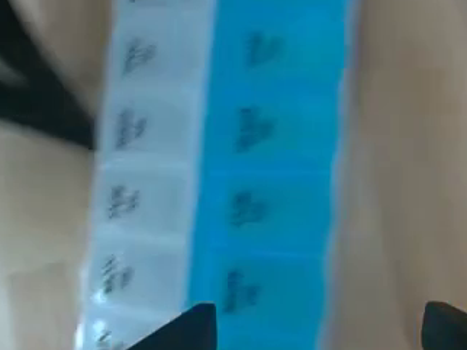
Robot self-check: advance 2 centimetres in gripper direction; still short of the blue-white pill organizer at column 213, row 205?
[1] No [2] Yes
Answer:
[2] Yes
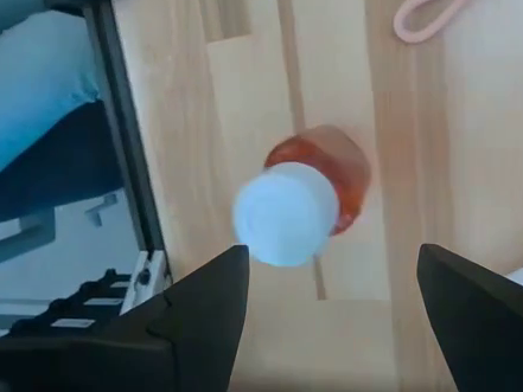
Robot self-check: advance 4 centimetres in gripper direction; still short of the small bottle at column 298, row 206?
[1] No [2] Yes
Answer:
[1] No
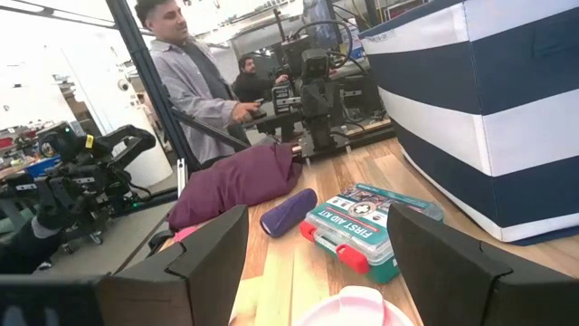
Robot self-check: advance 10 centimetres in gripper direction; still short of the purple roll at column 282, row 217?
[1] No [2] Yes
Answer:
[2] Yes
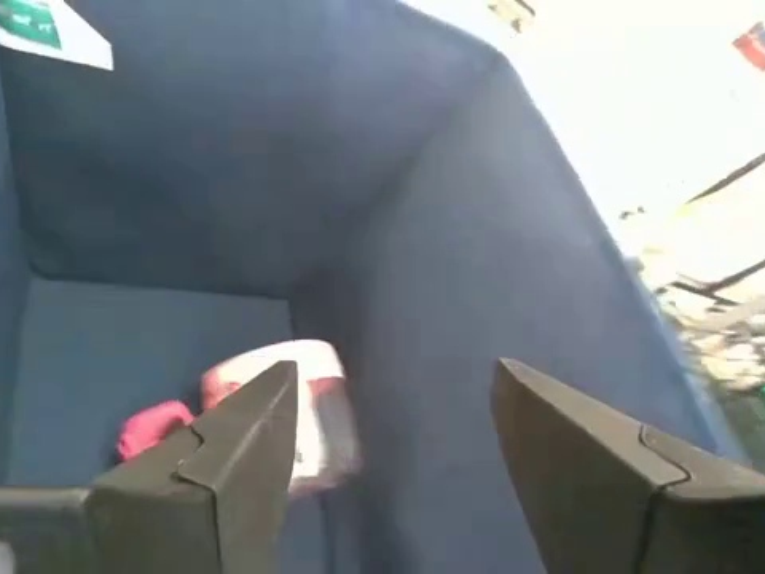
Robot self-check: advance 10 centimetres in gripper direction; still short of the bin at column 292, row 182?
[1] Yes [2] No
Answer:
[1] Yes
